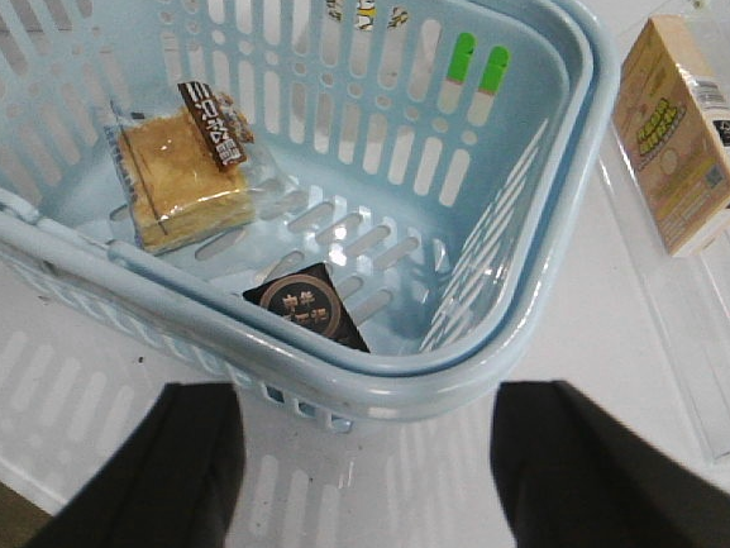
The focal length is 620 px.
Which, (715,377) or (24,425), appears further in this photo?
(715,377)

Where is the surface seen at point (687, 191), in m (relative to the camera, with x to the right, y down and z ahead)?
(0.215, -0.055, 0.422)

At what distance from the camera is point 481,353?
0.201 meters

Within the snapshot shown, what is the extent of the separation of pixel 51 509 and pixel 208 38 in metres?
0.290

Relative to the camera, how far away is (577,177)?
0.798ft

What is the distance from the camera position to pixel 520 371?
40.1 centimetres

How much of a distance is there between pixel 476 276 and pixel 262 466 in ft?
0.565

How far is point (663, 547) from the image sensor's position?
0.072 m

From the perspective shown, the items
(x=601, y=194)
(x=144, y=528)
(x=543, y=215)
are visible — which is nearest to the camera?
(x=144, y=528)

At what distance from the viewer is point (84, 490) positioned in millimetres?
83

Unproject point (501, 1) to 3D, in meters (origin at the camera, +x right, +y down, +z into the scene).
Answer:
(0.066, -0.131, 0.302)

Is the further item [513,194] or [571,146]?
[513,194]

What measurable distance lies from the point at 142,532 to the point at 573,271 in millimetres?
405

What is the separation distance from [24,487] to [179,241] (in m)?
0.162

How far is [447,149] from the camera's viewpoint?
0.382m

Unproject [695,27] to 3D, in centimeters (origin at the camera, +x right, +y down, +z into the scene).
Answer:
(23.8, -17.8, 45.4)

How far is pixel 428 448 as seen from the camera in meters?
0.372

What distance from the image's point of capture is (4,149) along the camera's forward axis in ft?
1.155

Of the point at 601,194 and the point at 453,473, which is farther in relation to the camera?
the point at 601,194

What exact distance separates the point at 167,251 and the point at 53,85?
0.118 metres

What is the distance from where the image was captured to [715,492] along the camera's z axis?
0.078 metres

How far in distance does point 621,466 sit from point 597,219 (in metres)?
0.411

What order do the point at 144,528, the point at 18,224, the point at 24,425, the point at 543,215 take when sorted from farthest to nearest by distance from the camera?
the point at 24,425, the point at 543,215, the point at 18,224, the point at 144,528
